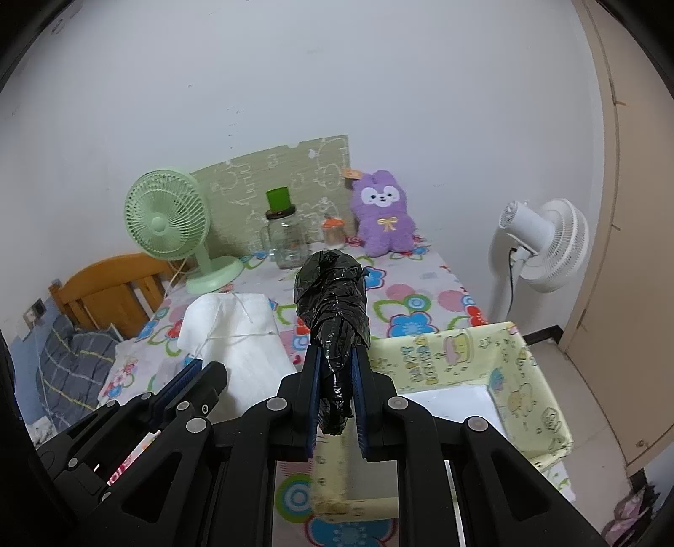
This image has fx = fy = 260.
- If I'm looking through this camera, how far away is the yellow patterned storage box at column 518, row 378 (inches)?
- Roughly 7.6 inches
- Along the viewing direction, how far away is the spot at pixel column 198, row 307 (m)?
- Roughly 0.161 metres
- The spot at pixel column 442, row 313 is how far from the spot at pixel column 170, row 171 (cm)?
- Roughly 58.0 centimetres
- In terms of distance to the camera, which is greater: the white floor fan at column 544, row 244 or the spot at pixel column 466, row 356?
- The white floor fan at column 544, row 244
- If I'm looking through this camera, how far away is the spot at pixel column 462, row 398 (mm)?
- Roughly 257 millimetres
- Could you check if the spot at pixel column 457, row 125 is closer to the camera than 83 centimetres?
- Yes
